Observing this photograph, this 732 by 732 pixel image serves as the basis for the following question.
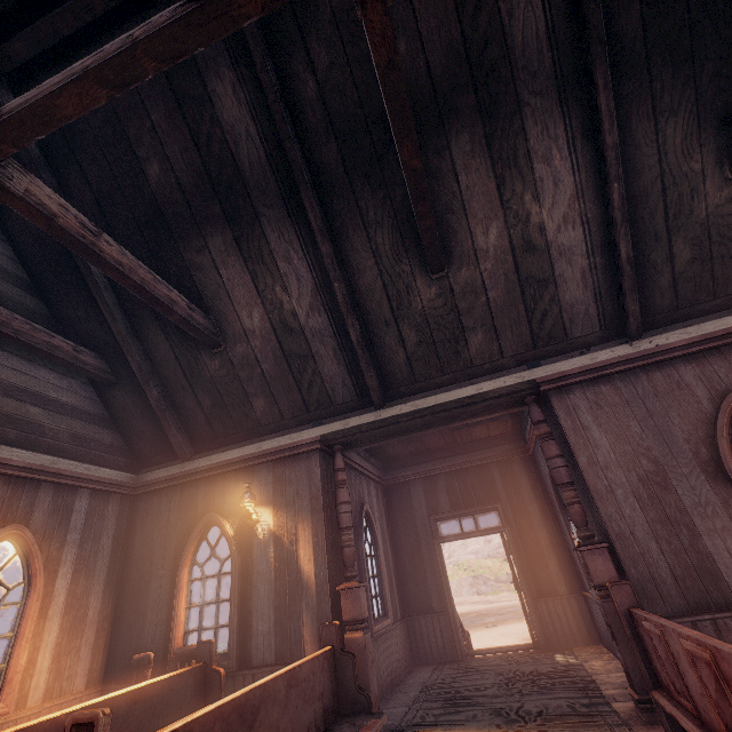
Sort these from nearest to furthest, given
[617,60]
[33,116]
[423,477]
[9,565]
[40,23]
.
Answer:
[33,116] < [617,60] < [40,23] < [423,477] < [9,565]

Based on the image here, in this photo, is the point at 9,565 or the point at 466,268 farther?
the point at 9,565

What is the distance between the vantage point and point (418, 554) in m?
8.77

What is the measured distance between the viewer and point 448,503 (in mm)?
9031

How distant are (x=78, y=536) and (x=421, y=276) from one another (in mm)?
7060

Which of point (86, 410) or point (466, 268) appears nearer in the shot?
point (466, 268)

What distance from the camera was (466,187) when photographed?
5.25 meters

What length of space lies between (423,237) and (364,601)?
5.23 meters

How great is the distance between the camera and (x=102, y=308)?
6281 mm

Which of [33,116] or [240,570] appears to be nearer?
[33,116]

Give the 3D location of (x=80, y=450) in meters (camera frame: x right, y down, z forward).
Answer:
(-5.10, 1.50, 6.55)

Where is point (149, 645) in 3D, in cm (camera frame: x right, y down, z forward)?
(-345, 445, 582)

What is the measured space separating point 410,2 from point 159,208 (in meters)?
4.58

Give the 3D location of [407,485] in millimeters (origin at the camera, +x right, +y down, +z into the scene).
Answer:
(1089, 3118, 9547)

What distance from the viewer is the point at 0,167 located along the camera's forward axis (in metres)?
3.64

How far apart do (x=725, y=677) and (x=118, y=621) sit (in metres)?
7.87

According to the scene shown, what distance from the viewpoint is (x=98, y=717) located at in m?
1.76

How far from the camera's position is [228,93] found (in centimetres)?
525

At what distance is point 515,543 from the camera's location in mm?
8219

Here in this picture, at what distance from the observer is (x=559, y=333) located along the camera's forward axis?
5.72 m

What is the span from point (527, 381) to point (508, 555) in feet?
15.9

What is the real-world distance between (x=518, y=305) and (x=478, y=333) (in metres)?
0.72

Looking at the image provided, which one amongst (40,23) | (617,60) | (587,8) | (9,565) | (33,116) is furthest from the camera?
(9,565)
